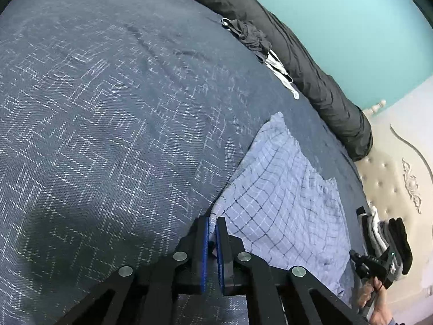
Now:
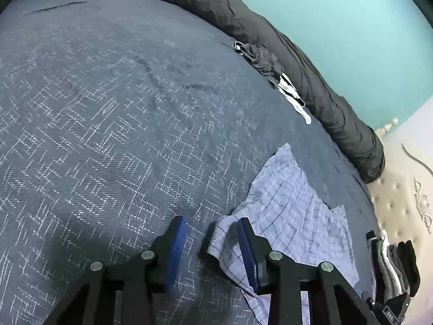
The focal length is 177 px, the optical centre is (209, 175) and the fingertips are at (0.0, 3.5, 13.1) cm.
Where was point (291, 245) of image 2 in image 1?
[293, 212]
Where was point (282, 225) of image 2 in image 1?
[283, 190]
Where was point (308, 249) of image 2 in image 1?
[308, 218]
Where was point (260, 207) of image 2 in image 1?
[259, 172]
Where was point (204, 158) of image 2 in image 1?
[200, 117]
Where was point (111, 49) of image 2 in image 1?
[100, 18]
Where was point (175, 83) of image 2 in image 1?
[166, 49]
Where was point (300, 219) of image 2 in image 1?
[297, 186]
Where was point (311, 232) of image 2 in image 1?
[308, 200]
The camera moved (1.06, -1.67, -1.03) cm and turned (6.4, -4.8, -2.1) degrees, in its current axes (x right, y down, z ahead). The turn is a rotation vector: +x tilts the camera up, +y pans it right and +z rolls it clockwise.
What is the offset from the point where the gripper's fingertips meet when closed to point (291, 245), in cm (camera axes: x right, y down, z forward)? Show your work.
Same point in image 1: (293, 212)
Lens distortion: too large to triangulate
Depth ≈ 17.3 cm
Right of the camera ≈ 9.2 cm
Down from the camera ≈ 7.9 cm
Offset = (right, down, depth) − fingertips = (9.2, 7.9, 17.3) − (0.0, 3.5, 13.1) = (9.2, 4.4, 4.2) cm
Is that point where the fingertips would close? no
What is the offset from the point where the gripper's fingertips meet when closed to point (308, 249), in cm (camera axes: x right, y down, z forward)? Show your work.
Same point in image 1: (308, 218)
Lens distortion: too large to triangulate
Depth ≈ 19.0 cm
Right of the camera ≈ 12.8 cm
Down from the camera ≈ 9.7 cm
Offset = (right, down, depth) − fingertips = (12.8, 9.7, 19.0) − (0.0, 3.5, 13.1) = (12.8, 6.2, 5.9) cm
Is that point where the fingertips would close? no
